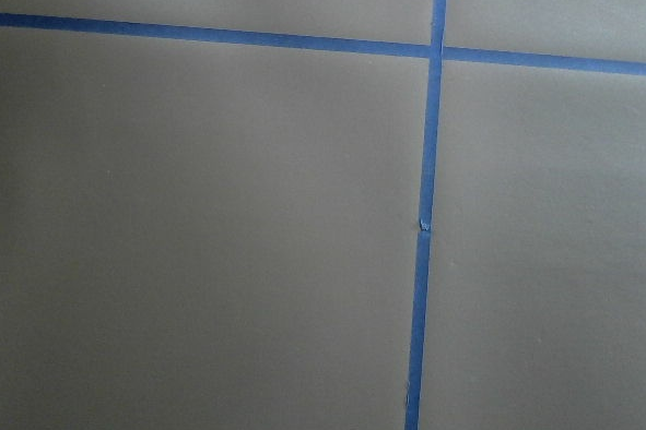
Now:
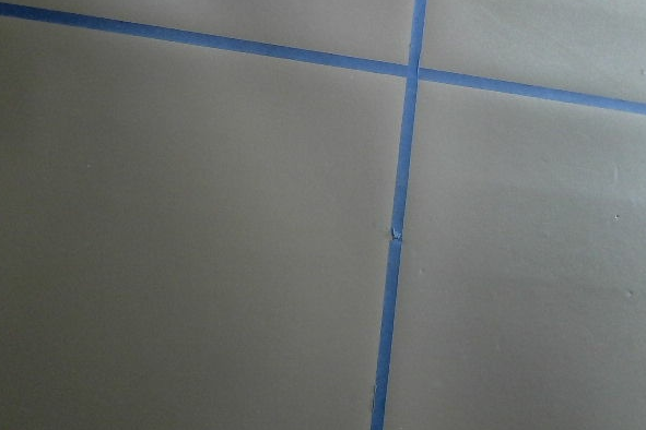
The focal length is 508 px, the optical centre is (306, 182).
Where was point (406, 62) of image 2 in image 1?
[428, 42]
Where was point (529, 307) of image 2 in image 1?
[573, 297]
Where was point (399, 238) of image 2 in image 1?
[428, 229]
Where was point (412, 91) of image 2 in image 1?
[436, 72]
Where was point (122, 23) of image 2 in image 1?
[132, 25]
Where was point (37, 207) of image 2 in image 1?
[62, 215]
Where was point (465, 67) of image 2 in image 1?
[493, 42]
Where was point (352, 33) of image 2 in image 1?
[368, 15]
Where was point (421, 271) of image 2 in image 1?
[453, 263]
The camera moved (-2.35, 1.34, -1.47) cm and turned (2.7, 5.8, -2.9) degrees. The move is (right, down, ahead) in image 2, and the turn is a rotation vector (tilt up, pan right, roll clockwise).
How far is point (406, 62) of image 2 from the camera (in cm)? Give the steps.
Match in image 1: (428, 42)
Lens distortion: small
With the camera's turn undone = (428, 42) rotated by (-2.7, -5.8, 2.9) degrees = (380, 75)
Shift in x = 380 - 406 = -26 px
Pixels from centre = 380 - 306 = 74 px
Depth = (focal length * move right - pixels from centre * move ahead) / shift = (508 * (-2.35) - 74 * (-1.47)) / (-26) = (-1193.8 - (-108.78)) / (-26) = -1085.02 / (-26) = 41.7 cm
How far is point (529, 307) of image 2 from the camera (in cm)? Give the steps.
Match in image 1: (573, 297)
Lens distortion: small
With the camera's turn undone = (573, 297) rotated by (-2.7, -5.8, 2.9) degrees = (507, 328)
Shift in x = 507 - 529 = -22 px
Pixels from centre = 507 - 306 = 201 px
Depth = (focal length * move right - pixels from centre * move ahead) / shift = (508 * (-2.35) - 201 * (-1.47)) / (-22) = (-1193.8 - (-295.47)) / (-22) = -898.33 / (-22) = 40.8 cm
